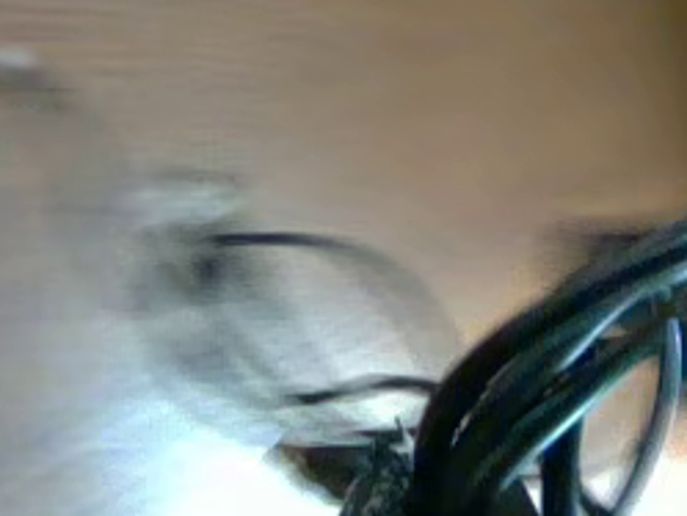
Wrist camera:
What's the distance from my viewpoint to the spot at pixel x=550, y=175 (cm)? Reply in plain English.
The range from the camera to the spot at pixel x=550, y=175 is 62.3 cm.

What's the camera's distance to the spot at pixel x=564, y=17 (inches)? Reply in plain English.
The camera sees the spot at pixel x=564, y=17 at a depth of 25.0 in.

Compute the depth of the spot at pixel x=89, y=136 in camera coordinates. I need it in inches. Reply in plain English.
The spot at pixel x=89, y=136 has a depth from the camera of 14.1 in.

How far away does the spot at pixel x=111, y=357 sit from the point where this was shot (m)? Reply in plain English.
In camera coordinates, the spot at pixel x=111, y=357 has a depth of 0.369 m.

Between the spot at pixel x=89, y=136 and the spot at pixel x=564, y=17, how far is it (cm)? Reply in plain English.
The spot at pixel x=89, y=136 lies at a distance from the spot at pixel x=564, y=17 of about 40.0 cm.

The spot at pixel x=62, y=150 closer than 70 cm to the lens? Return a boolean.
true

